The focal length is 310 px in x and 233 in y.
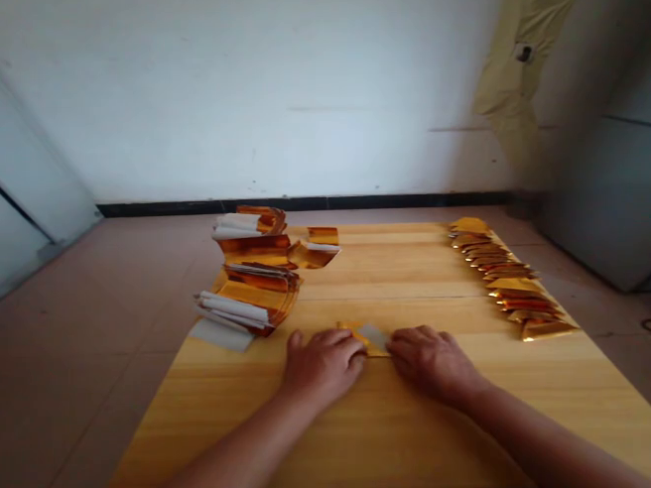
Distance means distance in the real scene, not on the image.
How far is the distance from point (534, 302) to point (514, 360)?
6.02 inches

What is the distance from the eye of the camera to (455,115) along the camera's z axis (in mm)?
1412

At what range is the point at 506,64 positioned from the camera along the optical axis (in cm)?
119.0

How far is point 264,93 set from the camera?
1.302 m

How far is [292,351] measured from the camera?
426mm

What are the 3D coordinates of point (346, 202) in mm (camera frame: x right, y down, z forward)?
(139, -358, 1986)

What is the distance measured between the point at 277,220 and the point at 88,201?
161.2cm

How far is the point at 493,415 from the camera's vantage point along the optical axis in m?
0.314

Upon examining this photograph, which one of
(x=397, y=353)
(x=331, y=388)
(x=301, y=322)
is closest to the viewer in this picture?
(x=331, y=388)

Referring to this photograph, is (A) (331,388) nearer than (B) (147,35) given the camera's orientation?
Yes

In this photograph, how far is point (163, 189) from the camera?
1727mm

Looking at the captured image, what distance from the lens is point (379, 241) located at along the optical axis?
717 millimetres

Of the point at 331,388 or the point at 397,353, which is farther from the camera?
the point at 397,353

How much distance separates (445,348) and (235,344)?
29.4 centimetres

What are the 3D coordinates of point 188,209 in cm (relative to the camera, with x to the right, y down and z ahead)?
(-79.6, -27.7, 185.1)

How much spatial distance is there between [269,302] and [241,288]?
0.061m

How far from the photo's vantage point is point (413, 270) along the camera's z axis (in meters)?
0.604

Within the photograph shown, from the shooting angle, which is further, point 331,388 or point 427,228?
point 427,228

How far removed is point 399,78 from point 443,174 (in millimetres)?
728

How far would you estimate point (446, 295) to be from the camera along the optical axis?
542 mm

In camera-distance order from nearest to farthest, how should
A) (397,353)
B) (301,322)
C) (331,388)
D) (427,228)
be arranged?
(331,388), (397,353), (301,322), (427,228)

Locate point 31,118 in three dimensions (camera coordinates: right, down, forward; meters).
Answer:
(-1.272, -0.730, 1.374)

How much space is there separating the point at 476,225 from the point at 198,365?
0.656 metres
